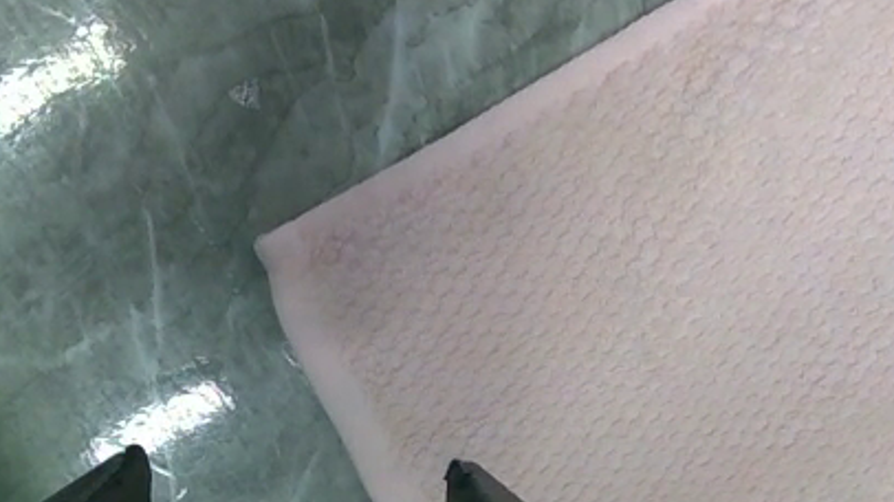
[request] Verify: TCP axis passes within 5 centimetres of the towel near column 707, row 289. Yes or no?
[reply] No.
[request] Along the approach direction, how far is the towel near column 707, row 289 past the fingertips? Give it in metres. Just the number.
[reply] 0.073
